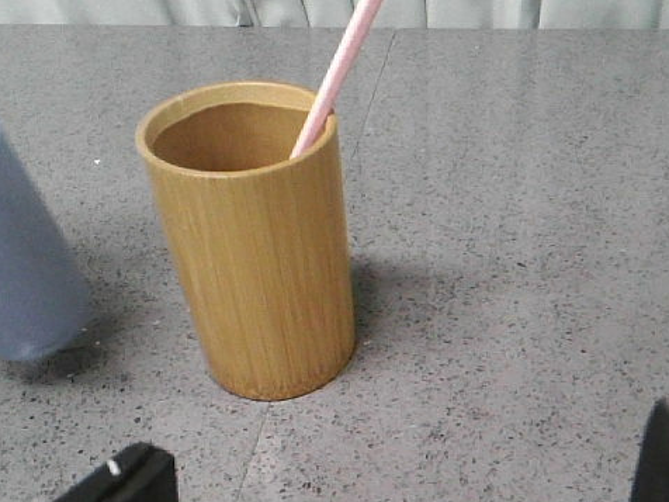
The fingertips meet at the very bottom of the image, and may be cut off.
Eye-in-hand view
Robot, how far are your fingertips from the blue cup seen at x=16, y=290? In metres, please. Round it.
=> Straight-line range from the fingertips to the blue cup seen at x=16, y=290: 0.27 metres.
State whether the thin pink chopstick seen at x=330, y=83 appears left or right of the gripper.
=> Relative to the end effector, the thin pink chopstick seen at x=330, y=83 falls on the left.
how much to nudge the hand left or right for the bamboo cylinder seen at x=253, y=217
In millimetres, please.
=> The side offset from the fingertips to the bamboo cylinder seen at x=253, y=217 works out to 57 millimetres to the left.
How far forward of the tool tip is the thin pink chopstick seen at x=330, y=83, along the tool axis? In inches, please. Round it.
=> Moving straight along its axis, the tool tip reaches the level of the thin pink chopstick seen at x=330, y=83 after 8 inches.
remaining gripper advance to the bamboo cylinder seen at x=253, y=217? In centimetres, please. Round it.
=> Depth-wise, along the approach, the bamboo cylinder seen at x=253, y=217 lies in front of the fingers by 17 centimetres.
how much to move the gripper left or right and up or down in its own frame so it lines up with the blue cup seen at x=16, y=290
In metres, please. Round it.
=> To center the blue cup seen at x=16, y=290 on the tool axis, the gripper moves 0.18 metres to the left and 0.04 metres down.
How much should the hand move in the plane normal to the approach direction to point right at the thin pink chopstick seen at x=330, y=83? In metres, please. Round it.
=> The sideways and vertical offset from the gripper's axis to the thin pink chopstick seen at x=330, y=83 is 0.03 metres to the left and 0.05 metres up.
